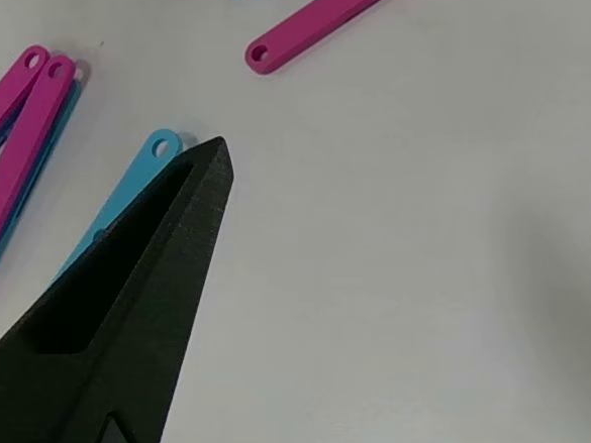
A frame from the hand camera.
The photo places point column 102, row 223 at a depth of 337 millimeters.
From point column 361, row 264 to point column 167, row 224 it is 185 millimeters.
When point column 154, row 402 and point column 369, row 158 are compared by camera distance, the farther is point column 369, row 158.
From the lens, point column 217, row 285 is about 311 millimeters away.
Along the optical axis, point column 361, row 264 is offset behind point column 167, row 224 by 178 millimeters.
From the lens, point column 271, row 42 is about 328 millimeters away.
